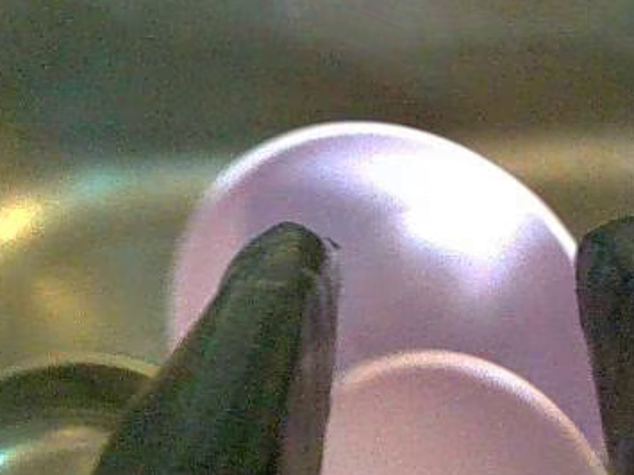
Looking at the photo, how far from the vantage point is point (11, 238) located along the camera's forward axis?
1.002ft

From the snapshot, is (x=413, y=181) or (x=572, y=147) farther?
(x=572, y=147)

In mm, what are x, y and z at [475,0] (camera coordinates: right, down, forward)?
(59, -88, 259)

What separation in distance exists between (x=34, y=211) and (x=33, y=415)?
3.54 inches

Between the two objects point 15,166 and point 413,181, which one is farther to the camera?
point 15,166

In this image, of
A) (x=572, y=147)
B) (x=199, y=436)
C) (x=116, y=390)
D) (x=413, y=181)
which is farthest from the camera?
(x=572, y=147)

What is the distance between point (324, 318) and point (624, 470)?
0.038 meters

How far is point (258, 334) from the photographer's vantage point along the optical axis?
6.9cm

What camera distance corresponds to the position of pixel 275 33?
0.904ft

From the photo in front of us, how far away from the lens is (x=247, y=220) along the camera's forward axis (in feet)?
0.719

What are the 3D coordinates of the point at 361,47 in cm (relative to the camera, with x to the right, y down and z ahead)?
(1.8, -7.4, 27.7)

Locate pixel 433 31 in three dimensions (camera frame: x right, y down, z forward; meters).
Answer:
(0.045, -0.079, 0.269)

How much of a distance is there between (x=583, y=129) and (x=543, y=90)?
0.029 m

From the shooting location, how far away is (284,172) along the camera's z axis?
0.209m

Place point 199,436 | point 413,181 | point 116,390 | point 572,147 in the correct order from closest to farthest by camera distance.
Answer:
point 199,436 < point 413,181 < point 116,390 < point 572,147

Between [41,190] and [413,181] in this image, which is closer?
[413,181]

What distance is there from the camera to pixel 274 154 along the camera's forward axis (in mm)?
205

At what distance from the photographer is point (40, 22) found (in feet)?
0.906

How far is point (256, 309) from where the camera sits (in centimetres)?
7.3

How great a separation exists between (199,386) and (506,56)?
24.2cm

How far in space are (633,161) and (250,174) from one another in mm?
181

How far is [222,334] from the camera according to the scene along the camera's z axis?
7.1cm
